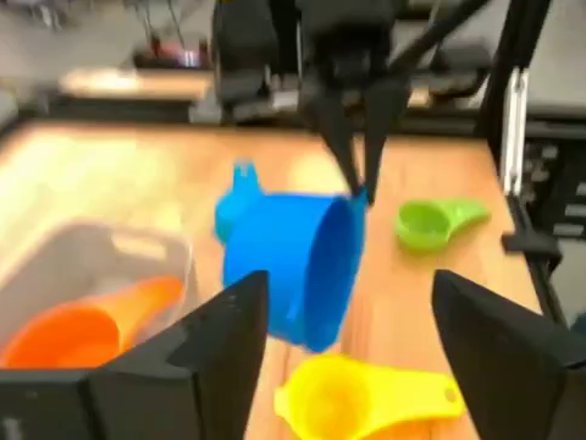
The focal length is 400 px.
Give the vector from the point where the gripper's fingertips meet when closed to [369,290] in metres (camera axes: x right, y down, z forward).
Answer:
(0.059, 0.049, 0.275)

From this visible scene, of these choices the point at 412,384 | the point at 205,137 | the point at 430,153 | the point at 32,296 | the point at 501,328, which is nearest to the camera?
the point at 501,328

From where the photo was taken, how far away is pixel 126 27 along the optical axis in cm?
356.1

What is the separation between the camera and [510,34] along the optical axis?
451 mm

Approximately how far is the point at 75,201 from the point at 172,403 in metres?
0.531

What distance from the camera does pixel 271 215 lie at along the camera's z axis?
18.6cm

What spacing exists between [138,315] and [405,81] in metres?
0.266

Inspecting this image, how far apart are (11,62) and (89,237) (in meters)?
3.601

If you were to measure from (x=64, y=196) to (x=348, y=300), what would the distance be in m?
0.447

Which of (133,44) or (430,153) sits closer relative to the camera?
(430,153)

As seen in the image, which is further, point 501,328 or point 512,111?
point 512,111

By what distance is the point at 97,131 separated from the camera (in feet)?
2.072

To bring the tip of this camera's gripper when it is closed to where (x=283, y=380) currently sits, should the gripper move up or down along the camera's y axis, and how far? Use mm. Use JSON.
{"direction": "down", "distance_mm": 113}

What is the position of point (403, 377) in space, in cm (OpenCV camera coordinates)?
(8.3, 11.7, 28.9)

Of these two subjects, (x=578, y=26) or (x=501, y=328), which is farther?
(x=578, y=26)

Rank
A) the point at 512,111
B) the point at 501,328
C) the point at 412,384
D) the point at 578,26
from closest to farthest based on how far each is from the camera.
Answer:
1. the point at 501,328
2. the point at 412,384
3. the point at 512,111
4. the point at 578,26

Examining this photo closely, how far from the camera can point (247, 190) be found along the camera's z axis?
452mm

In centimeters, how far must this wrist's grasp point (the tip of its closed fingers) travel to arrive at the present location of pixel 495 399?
4.4

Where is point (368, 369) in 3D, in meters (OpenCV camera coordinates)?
(0.057, 0.113, 0.293)

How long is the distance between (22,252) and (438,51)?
467 millimetres

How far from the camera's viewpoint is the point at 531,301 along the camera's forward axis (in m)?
0.361

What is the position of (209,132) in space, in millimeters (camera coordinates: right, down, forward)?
(-126, -133, 611)

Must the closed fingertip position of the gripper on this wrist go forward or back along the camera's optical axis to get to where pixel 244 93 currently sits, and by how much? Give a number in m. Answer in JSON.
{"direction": "forward", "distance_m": 0.157}

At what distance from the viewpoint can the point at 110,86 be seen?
71.5cm

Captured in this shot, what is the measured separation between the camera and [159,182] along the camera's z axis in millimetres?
530

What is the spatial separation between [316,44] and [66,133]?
1.736 ft

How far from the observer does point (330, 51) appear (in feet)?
0.833
